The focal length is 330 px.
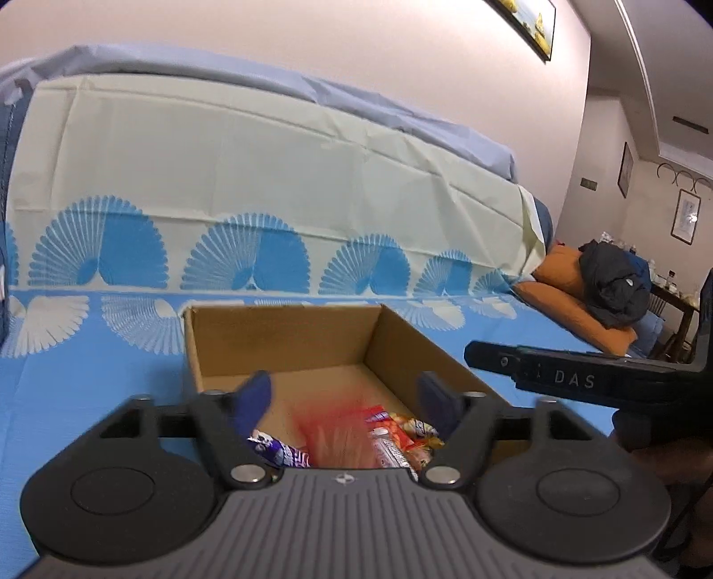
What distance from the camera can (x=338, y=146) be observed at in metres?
0.670

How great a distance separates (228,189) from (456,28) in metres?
0.994

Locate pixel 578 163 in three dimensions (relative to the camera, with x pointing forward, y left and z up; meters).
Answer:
(2.372, -2.153, 1.258)

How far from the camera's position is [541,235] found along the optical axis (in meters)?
1.244

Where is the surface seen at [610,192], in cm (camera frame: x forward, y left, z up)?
(241.8, -260.6, 105.4)

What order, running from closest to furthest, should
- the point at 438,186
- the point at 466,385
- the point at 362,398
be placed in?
the point at 466,385, the point at 362,398, the point at 438,186

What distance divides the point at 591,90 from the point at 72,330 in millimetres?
3902

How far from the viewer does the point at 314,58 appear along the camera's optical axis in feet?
2.205

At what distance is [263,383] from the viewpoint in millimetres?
132

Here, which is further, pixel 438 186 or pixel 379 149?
pixel 438 186

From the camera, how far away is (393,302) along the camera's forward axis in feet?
2.721

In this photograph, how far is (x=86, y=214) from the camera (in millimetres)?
415

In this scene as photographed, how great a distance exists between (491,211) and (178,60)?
102.5cm

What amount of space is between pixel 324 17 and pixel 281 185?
0.510m

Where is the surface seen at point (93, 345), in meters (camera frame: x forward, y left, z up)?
(0.390, 0.386, -0.073)

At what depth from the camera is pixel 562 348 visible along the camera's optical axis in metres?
0.837

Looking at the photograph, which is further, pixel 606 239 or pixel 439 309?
pixel 606 239

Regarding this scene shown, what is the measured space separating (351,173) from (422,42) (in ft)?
1.923

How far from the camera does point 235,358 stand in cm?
39.9

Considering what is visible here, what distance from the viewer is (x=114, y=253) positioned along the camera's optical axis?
1.515 ft

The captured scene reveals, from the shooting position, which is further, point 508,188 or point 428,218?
point 508,188

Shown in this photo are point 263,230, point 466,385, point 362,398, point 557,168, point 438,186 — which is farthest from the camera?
point 557,168

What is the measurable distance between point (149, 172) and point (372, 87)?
63.6cm
